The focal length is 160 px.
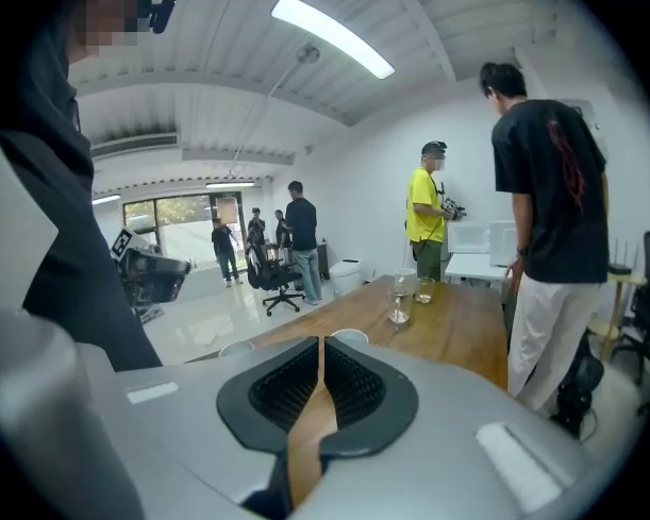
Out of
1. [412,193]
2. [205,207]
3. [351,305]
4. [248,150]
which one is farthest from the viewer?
[205,207]

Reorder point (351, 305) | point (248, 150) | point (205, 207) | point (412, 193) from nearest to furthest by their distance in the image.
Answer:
1. point (351, 305)
2. point (412, 193)
3. point (248, 150)
4. point (205, 207)

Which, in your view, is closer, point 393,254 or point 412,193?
point 412,193

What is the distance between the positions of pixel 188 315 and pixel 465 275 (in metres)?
3.447

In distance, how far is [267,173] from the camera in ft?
14.068

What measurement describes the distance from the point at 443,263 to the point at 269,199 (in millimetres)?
4855

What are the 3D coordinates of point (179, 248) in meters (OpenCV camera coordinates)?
(-4.063, -0.315, 3.509)

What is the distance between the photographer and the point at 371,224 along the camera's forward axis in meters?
2.380

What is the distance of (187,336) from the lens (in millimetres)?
1550

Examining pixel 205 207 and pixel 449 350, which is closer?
pixel 449 350

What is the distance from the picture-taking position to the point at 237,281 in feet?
12.552

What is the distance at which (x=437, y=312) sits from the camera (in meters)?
0.464

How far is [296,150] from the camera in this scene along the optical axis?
125.99 inches

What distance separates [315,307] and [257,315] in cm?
83.1

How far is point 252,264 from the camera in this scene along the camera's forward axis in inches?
82.14

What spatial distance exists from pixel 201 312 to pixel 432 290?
3.113m

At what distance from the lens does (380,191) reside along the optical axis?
7.020 feet

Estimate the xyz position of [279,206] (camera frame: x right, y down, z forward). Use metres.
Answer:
(-1.378, -1.610, 4.574)

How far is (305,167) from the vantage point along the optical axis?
3.279m

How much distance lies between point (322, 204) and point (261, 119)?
1886 millimetres

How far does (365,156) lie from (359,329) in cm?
252.8

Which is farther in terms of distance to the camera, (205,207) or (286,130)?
(205,207)

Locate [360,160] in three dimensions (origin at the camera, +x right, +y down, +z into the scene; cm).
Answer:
(56.0, -157.5, 224.9)
